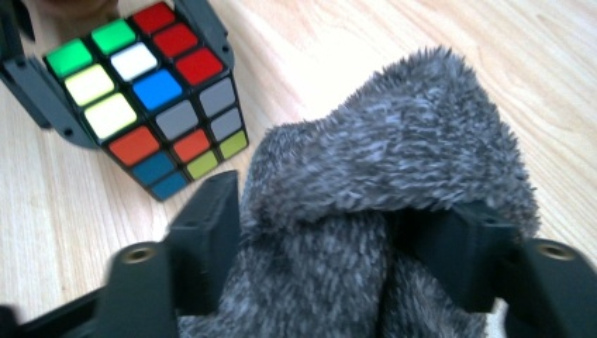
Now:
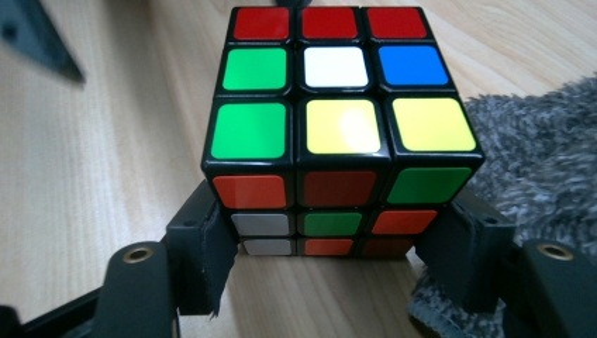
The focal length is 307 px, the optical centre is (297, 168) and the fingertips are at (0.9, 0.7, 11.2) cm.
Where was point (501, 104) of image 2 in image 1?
[288, 133]
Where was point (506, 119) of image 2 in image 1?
[289, 146]
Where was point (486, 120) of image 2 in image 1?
[275, 149]
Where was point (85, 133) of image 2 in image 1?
out of view
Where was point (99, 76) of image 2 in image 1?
out of view
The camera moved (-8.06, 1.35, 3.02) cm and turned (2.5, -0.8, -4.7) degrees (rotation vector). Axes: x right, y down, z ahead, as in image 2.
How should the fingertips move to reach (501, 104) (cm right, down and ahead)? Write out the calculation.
Same point in image 1: (288, 133)
Lens distortion: small
Without the rotation = (288, 133) rotated by (-2.5, 0.8, 4.7) degrees = (295, 146)
Parallax in x = 295 - 501 = -206 px
Pixels from centre = 295 - 297 = -2 px
Depth = (focal length * move right - pixels from centre * move ahead) / parallax = (307 * (-8.06) - (-2) * 3.02) / (-206) = (-2474.42 - (-6.04)) / (-206) = -2468.38 / (-206) = 12.0 cm
Right of the camera = (x - centre x) * depth / focal length = (501 - 297) * 12.0 / 307 = 8.0 cm
Down from the camera = (y - centre y) * depth / focal length = (104 - 168) * 12.0 / 307 = -2.5 cm
Offset = (right, down, depth) - fingertips = (8.0, -2.5, 12.0) - (0.9, 0.7, 11.2) = (7.1, -3.2, 0.8) cm
Between the fingers? no
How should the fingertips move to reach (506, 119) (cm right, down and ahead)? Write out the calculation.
Same point in image 1: (289, 146)
Lens distortion: small
Without the rotation = (289, 146) rotated by (-2.5, 0.8, 4.7) degrees = (295, 159)
Parallax in x = 295 - 506 = -211 px
Pixels from centre = 295 - 297 = -2 px
Depth = (focal length * move right - pixels from centre * move ahead) / parallax = (307 * (-8.06) - (-2) * 3.02) / (-211) = (-2474.42 - (-6.04)) / (-211) = -2468.38 / (-211) = 11.7 cm
Right of the camera = (x - centre x) * depth / focal length = (506 - 297) * 11.7 / 307 = 8.0 cm
Down from the camera = (y - centre y) * depth / focal length = (119 - 168) * 11.7 / 307 = -1.9 cm
Offset = (right, down, depth) - fingertips = (8.0, -1.9, 11.7) - (0.9, 0.7, 11.2) = (7.1, -2.6, 0.5) cm
Between the fingers? no
